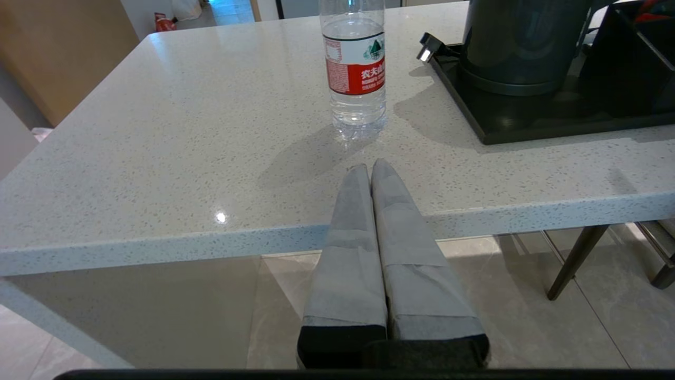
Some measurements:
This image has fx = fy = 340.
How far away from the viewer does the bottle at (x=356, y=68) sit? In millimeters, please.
Roughly 323 millimeters.
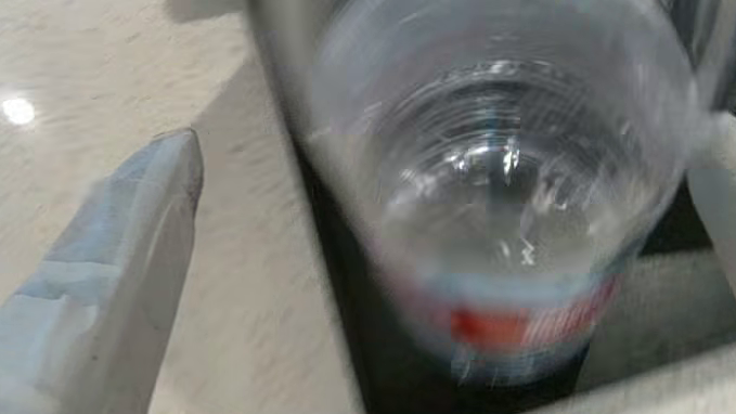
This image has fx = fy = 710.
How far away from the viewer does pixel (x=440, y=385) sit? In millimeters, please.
Roughly 214 millimeters.
